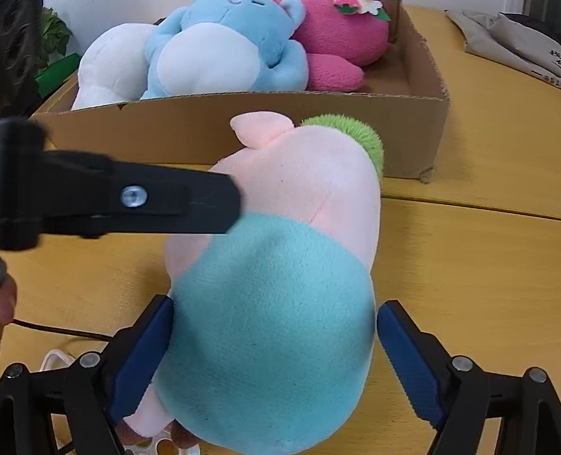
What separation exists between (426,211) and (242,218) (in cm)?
16.7

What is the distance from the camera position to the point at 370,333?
0.11 m

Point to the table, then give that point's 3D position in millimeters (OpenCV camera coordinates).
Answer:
[515, 295], at (176, 52, 166)

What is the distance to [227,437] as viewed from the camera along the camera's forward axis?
0.09 metres

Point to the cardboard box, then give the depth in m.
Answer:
(210, 129), 0.232 m

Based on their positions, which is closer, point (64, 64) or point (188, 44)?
point (188, 44)

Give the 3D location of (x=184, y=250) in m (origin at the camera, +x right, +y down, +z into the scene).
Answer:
(-0.040, 0.010, 0.119)

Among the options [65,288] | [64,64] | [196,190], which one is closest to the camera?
[196,190]

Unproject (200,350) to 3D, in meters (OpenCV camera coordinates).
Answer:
(-0.029, 0.045, 0.098)

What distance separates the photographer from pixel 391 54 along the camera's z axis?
0.38 m

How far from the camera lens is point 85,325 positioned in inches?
7.58

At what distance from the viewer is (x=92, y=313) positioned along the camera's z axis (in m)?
0.20

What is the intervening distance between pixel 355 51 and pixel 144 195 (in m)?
0.33

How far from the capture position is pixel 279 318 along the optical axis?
95 millimetres

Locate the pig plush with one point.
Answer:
(275, 320)

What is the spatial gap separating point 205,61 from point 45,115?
0.21 m

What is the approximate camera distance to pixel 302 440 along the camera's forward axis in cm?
8.9

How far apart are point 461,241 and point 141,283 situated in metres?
0.25

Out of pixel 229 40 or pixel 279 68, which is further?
pixel 279 68

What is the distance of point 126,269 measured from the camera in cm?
22.1
